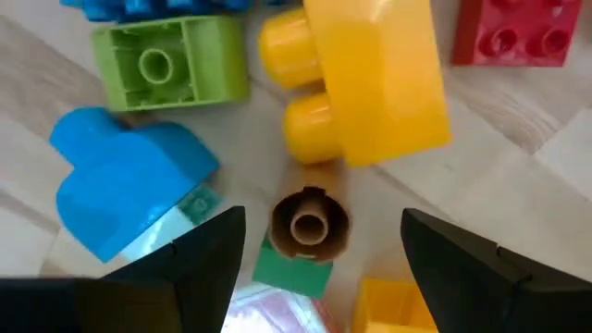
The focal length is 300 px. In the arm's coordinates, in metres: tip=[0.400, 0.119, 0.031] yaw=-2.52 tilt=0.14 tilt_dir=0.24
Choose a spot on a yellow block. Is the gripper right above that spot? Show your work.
Yellow block: at (391, 308)
Going straight down, the gripper lands at: (326, 218)
Offset right in the image ≈ 0.032 m
Offset up in the image ≈ -0.056 m
Image right, in the arm's axes = (cos(yaw), sin(yaw)) = (cos(-2.52), sin(-2.52)) = (-0.813, -0.582)
Image up, in the arm's axes = (-sin(yaw), cos(yaw)) = (0.582, -0.813)
Move = offset right × image right + offset up × image up = 0.032 × (-0.813, -0.582) + (-0.056) × (0.582, -0.813) = (-0.059, 0.027) m
Target = tip + move = (0.400, 0.119) + (-0.059, 0.027) = (0.341, 0.146) m
Length of the move = √((-0.059)² + 0.027²) = 0.065 m
Lined up (within 0.02 m)? 0.065 ≥ 0.02, so no
